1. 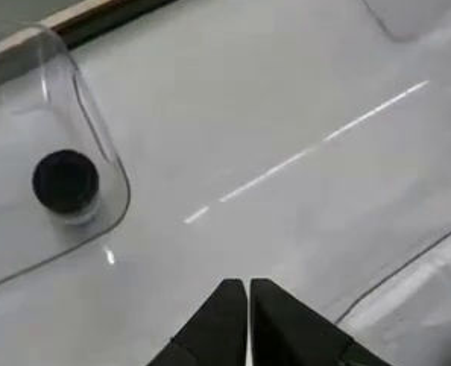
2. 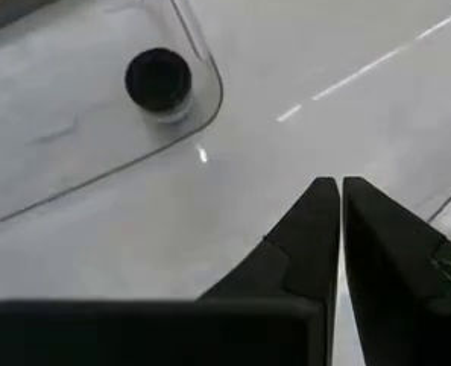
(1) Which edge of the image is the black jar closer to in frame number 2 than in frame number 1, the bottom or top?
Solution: top
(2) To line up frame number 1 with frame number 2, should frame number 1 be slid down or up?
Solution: up
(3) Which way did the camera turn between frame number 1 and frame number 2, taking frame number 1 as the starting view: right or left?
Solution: left
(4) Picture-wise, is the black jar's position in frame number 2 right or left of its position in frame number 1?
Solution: right
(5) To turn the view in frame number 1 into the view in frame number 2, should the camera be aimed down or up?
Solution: down
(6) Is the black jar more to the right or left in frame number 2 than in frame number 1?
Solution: right
